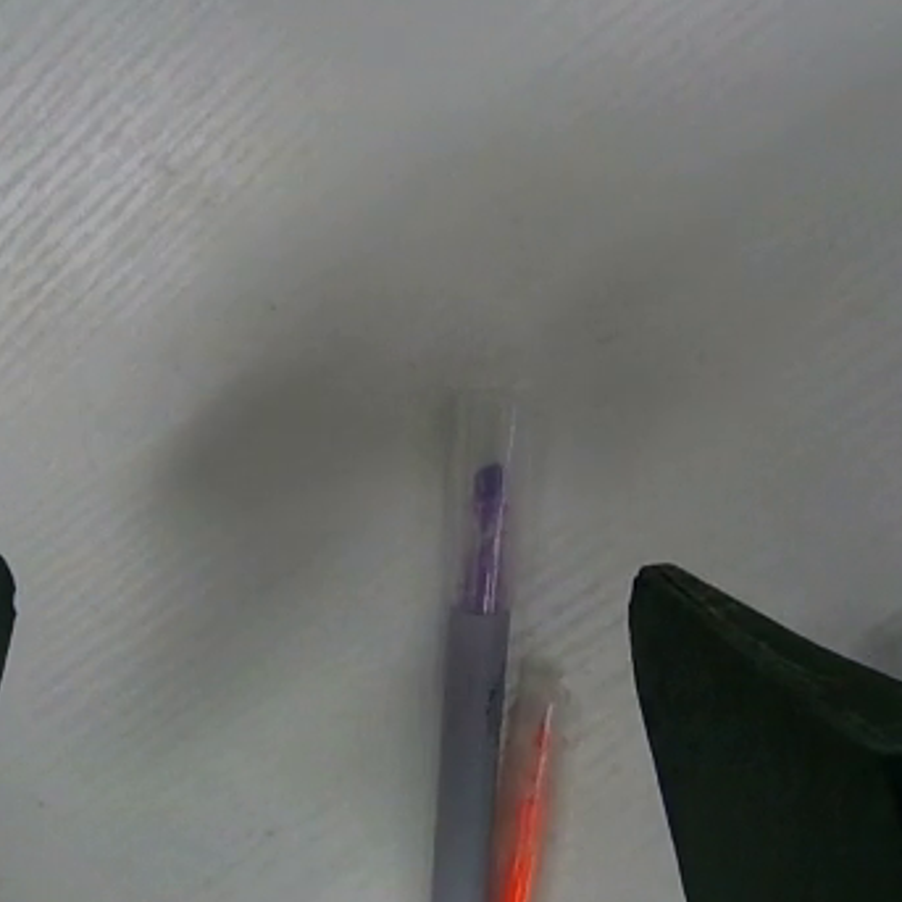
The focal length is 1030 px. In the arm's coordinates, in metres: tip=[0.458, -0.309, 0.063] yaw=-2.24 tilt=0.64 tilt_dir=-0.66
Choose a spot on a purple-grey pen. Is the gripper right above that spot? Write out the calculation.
Purple-grey pen: pixel (482, 461)
Spot straight below the gripper: (324, 510)
Error right in the picture ≈ 0.028 m
Error up in the picture ≈ 0.010 m
Picture right, in the arm's axes = (cos(yaw), sin(yaw)) = (cos(-2.24), sin(-2.24)) = (-0.620, -0.784)
Picture up, in the arm's axes = (-sin(yaw), cos(yaw)) = (0.784, -0.620)
Move = error right × picture right + error up × picture up = 0.028 × (-0.620, -0.784) + 0.010 × (0.784, -0.620) = (-0.010, -0.028) m
Goal = tip + move = (0.458, -0.309) + (-0.010, -0.028) = (0.448, -0.337) m
Length of the move = √((-0.010)² + (-0.028)²) = 0.030 m
Lined up (within 0.02 m)? 0.030 ≥ 0.02, so no
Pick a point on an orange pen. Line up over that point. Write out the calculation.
Orange pen: pixel (535, 721)
Spot straight below the gripper: (324, 510)
Error right in the picture ≈ 0.040 m
Error up in the picture ≈ -0.041 m
Picture right, in the arm's axes = (cos(yaw), sin(yaw)) = (cos(-2.24), sin(-2.24)) = (-0.620, -0.784)
Picture up, in the arm's axes = (-sin(yaw), cos(yaw)) = (0.784, -0.620)
Move = error right × picture right + error up × picture up = 0.040 × (-0.620, -0.784) + (-0.041) × (0.784, -0.620) = (-0.057, -0.006) m
Goal = tip + move = (0.458, -0.309) + (-0.057, -0.006) = (0.401, -0.315) m
Length of the move = √((-0.057)² + (-0.006)²) = 0.057 m
Lined up to begin with (within 0.02 m)? 0.057 ≥ 0.02, so no
